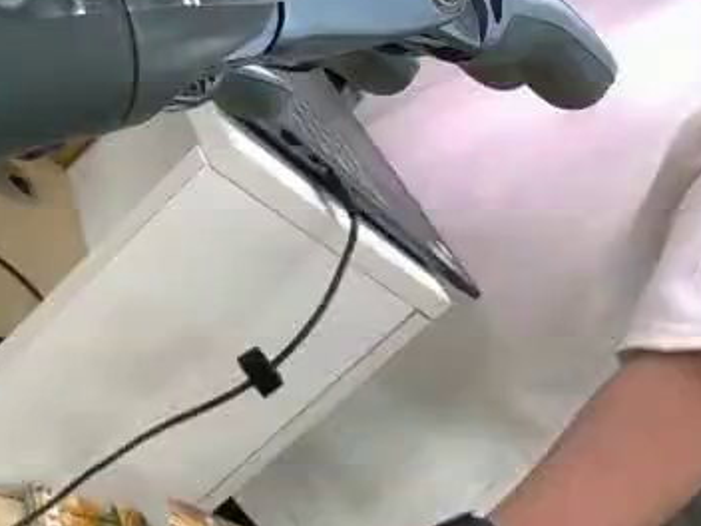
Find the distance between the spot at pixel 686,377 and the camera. 48.6 centimeters
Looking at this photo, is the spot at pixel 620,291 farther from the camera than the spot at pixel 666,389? Yes
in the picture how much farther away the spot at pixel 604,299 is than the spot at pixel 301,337 13.9 centimeters
